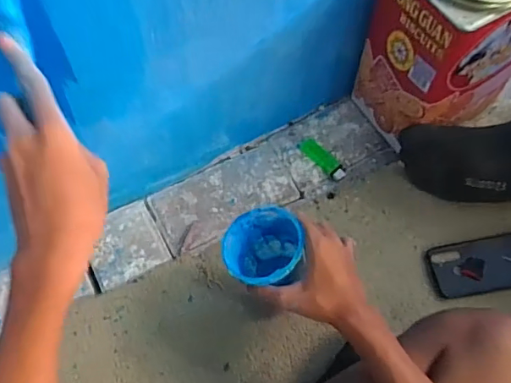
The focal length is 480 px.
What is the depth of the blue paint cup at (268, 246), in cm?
58.0
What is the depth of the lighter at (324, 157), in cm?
72.6
